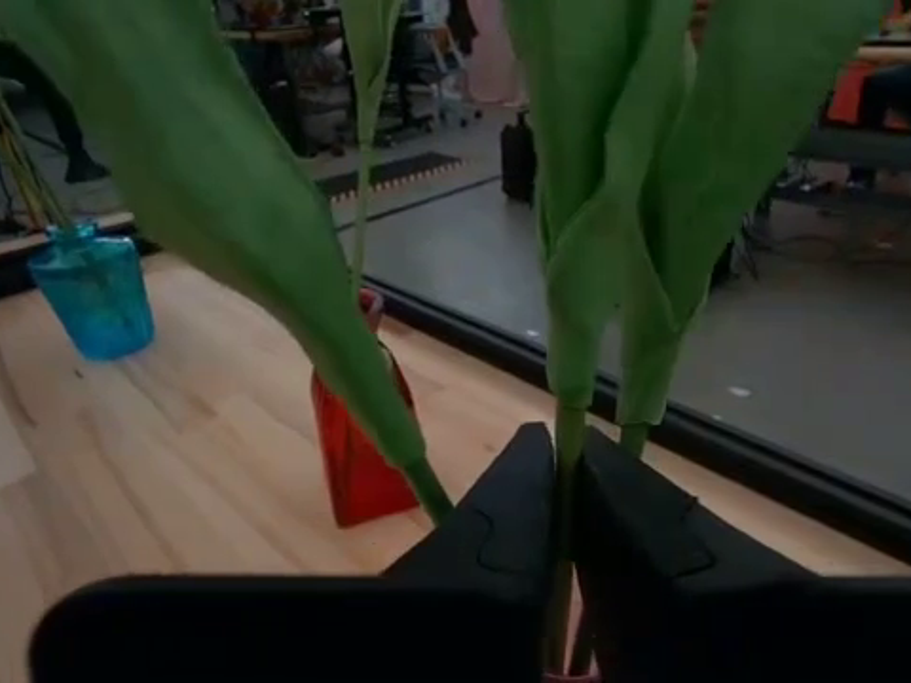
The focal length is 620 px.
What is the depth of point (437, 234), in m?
3.023
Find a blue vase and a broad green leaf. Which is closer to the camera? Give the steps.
Blue vase: pixel (88, 276), depth ≈ 43.1 cm
Broad green leaf: pixel (223, 200), depth ≈ 7.3 cm
Depths: 7.3 < 43.1
Answer: broad green leaf
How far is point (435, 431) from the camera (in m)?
0.373
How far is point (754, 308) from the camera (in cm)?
226.3
